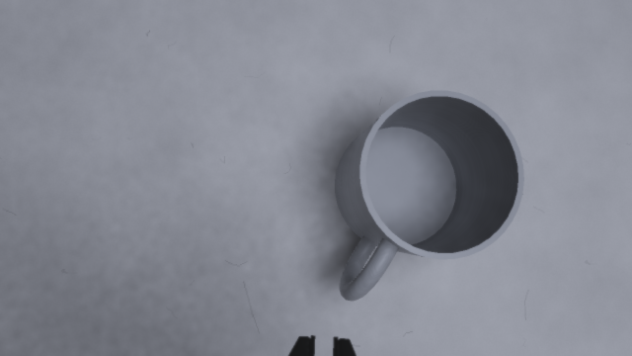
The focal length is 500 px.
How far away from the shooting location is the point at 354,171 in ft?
0.842

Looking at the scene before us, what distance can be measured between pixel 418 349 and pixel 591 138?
189mm

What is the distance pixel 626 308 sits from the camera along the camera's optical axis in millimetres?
339

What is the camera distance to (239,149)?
0.320m

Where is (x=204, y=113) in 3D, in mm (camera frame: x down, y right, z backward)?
(-42, -71, -320)

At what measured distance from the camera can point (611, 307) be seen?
1.108 ft

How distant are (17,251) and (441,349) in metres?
0.271

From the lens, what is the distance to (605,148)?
348 millimetres

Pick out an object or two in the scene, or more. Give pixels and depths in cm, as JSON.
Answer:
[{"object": "mug", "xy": [427, 184], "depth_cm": 32.7}]

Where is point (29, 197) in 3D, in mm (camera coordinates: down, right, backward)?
(12, -175, -304)

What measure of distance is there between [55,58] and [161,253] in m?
0.139

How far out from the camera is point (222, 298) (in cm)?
31.1

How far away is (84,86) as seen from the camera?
1.028 ft

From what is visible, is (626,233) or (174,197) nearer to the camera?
(174,197)

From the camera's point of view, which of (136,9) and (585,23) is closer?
(136,9)

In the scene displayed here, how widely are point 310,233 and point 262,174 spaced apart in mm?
49

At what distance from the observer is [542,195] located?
340mm

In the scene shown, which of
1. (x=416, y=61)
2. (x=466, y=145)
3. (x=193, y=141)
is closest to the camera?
(x=466, y=145)
